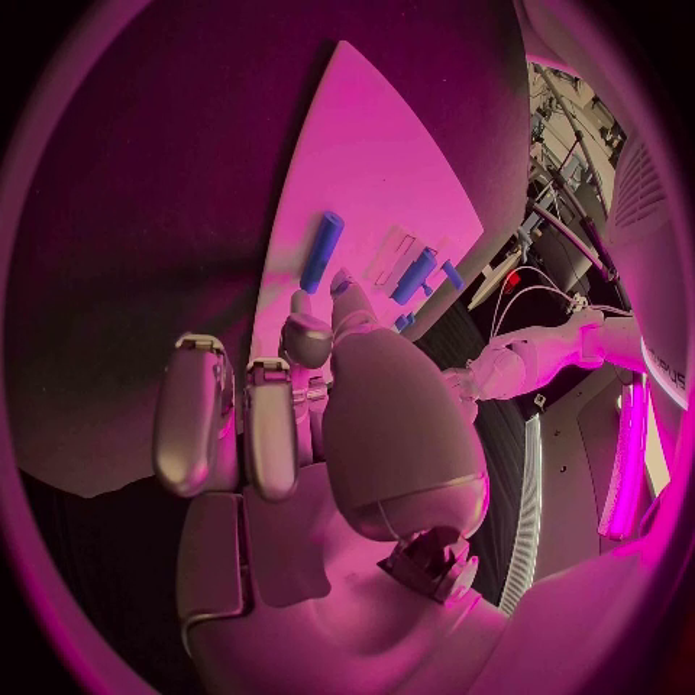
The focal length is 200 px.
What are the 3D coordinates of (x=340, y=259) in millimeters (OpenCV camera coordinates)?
(0, -58, 157)

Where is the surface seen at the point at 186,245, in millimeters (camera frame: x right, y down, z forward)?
(-81, -42, 77)

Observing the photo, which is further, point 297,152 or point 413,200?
point 413,200

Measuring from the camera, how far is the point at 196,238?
3.10 inches

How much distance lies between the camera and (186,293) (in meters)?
0.096

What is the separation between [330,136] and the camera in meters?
0.078

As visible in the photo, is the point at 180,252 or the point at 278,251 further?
the point at 278,251

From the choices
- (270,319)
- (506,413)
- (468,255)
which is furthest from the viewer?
(506,413)

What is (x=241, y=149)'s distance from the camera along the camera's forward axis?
0.205 feet

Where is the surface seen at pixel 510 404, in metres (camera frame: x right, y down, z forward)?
(2.286, 0.633, 1.995)

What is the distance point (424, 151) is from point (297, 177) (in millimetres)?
100

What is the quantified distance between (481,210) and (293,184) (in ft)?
1.013

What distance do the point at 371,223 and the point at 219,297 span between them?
0.123 m

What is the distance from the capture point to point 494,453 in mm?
1357

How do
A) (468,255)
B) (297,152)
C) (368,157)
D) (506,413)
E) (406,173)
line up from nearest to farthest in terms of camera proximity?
(297,152) → (368,157) → (406,173) → (468,255) → (506,413)

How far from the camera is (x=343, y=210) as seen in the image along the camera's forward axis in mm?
121

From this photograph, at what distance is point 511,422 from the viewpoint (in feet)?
5.965

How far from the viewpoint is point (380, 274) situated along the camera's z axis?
19.1cm

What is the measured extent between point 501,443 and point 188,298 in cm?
236.6

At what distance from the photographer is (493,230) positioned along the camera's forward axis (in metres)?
0.343

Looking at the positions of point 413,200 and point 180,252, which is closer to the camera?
point 180,252

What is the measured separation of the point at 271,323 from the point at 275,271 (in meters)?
0.049

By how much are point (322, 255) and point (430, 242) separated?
167 millimetres
